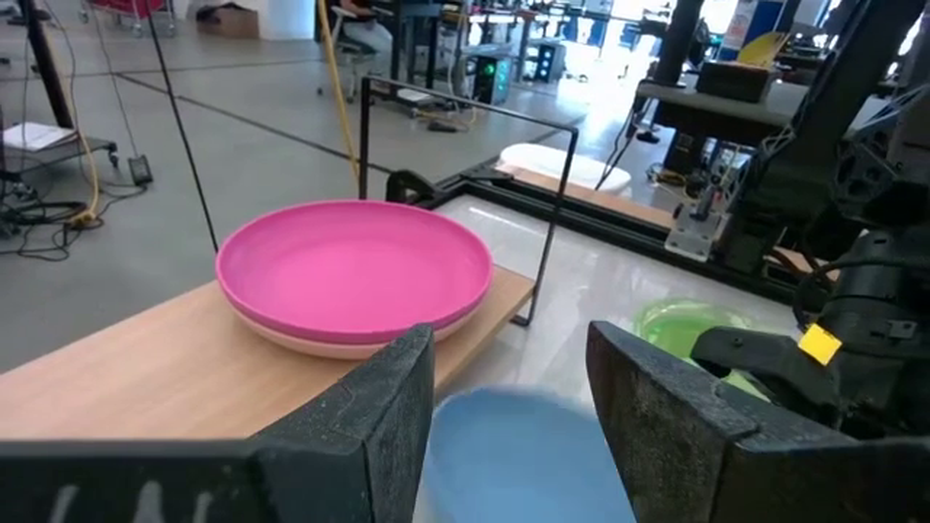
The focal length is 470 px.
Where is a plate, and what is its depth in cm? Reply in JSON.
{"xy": [340, 270], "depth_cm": 37.6}
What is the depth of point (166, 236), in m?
2.047
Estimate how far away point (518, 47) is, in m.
4.551
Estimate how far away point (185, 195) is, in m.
2.396
